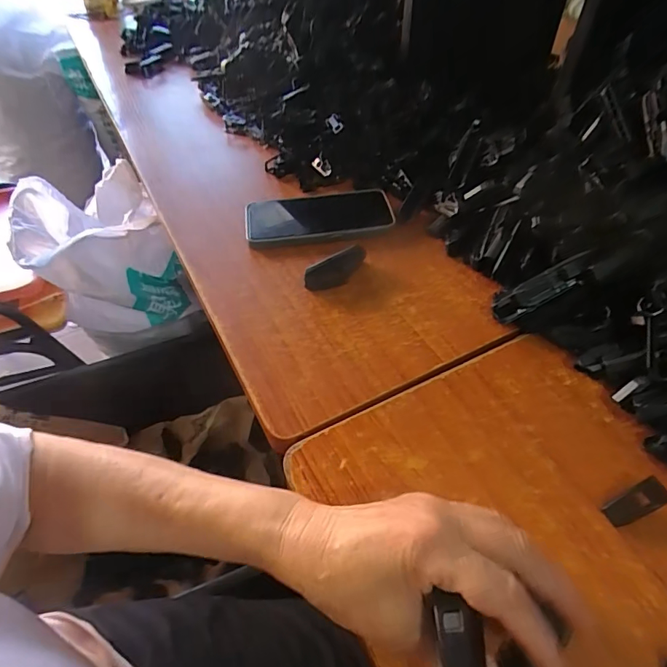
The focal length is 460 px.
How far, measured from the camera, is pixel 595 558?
30.1cm

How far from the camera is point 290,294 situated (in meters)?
0.46

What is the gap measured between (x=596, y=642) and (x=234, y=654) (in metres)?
0.27

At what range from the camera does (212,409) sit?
0.88 metres

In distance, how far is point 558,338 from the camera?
0.40 metres

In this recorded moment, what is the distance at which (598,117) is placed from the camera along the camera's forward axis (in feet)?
1.57

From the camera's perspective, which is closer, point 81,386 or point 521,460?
point 521,460

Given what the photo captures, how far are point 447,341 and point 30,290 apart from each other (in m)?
0.71

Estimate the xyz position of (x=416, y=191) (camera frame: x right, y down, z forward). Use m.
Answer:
(0.099, -0.169, 0.550)

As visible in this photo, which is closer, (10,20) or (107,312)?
(107,312)

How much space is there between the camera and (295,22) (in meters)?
0.74

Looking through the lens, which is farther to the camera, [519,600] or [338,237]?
[338,237]

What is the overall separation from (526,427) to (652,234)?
0.611ft

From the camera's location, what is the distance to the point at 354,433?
35.5cm

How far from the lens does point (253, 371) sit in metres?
0.40

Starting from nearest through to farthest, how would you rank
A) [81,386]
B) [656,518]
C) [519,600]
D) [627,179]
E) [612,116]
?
[519,600]
[656,518]
[627,179]
[612,116]
[81,386]

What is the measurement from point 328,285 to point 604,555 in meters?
0.31

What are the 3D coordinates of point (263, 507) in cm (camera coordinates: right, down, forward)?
(-4.1, 10.3, 27.3)

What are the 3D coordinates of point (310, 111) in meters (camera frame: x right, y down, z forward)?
(-0.032, -0.309, 0.643)

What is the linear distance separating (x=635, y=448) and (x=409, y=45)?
610mm

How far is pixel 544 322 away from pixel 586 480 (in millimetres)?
142

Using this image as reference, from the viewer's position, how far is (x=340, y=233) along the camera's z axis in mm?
513

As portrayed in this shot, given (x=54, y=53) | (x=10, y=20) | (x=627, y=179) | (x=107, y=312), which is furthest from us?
(x=10, y=20)
